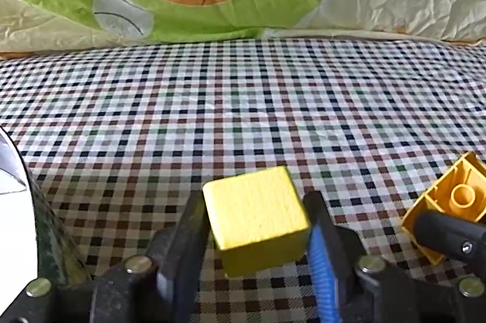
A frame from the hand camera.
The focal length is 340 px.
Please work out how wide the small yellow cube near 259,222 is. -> The small yellow cube near 259,222: about 2.9 centimetres.
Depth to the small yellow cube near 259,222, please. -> The depth is 9.8 centimetres.
